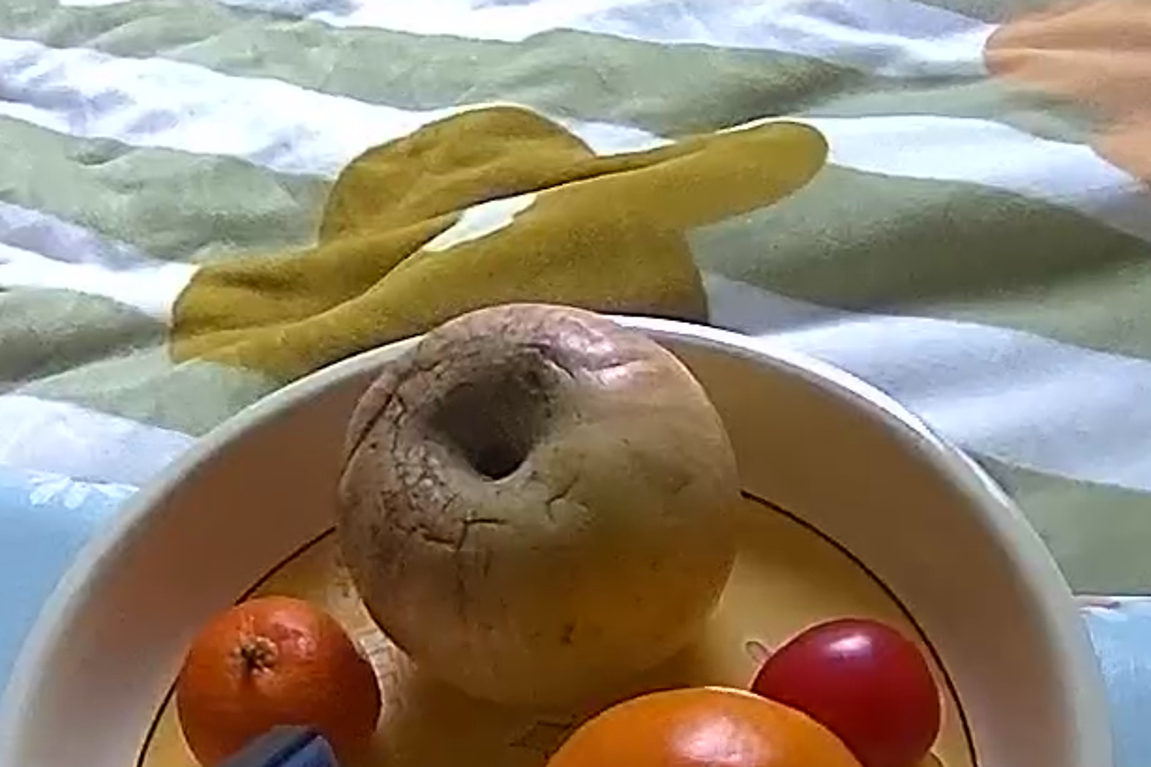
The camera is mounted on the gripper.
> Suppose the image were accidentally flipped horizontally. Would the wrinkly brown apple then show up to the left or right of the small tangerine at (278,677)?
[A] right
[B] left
B
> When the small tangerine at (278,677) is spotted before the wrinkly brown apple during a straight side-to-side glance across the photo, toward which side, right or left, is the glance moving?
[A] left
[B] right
B
